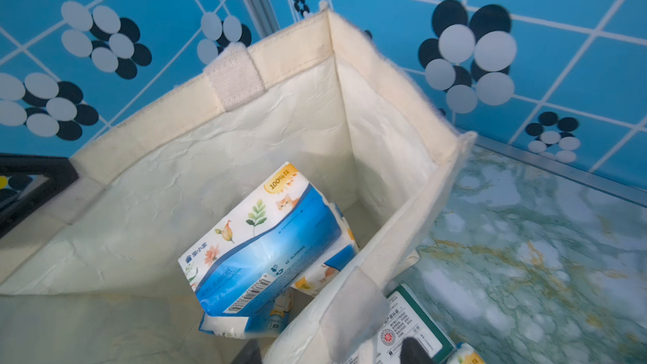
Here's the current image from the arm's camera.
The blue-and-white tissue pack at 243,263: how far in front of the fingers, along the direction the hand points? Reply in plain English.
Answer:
For the fingertips to be even with the blue-and-white tissue pack at 243,263, the arm must advance 10.5 cm.
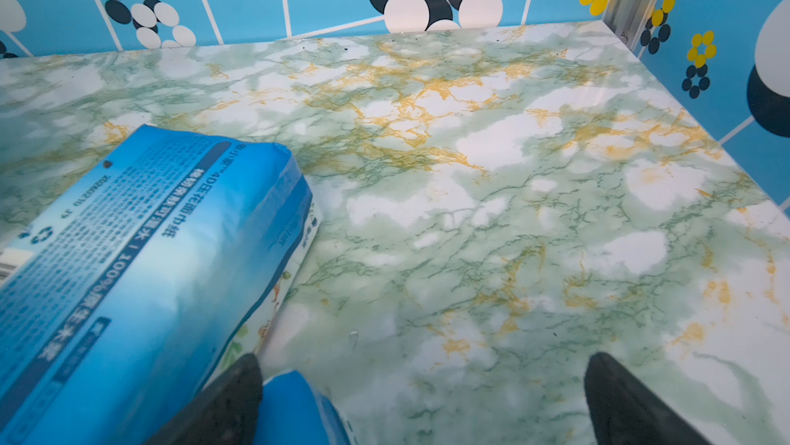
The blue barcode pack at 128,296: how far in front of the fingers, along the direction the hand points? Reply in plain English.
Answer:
For the fingertips to be even with the blue barcode pack at 128,296, the arm must advance 2.3 cm.
